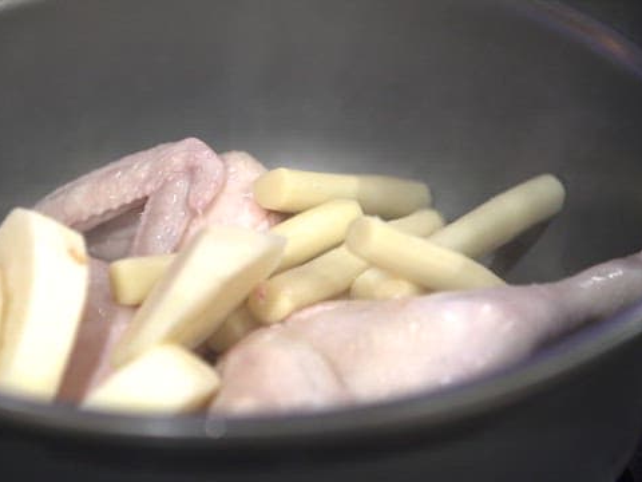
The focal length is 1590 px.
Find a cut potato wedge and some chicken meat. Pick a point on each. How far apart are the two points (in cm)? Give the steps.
Cut potato wedge: at (38, 300), depth ≈ 55.6 cm
Chicken meat: at (416, 339), depth ≈ 59.4 cm
Difference across the image ≈ 13.8 cm
Depth difference = 59.4 - 55.6 = 3.8 cm
Total distance = sqrt(difference across the image^2 + depth difference^2) = sqrt(13.8^2 + 3.8^2) = 14.3 cm
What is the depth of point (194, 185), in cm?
71.4
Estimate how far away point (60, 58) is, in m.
0.775
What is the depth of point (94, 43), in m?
0.777
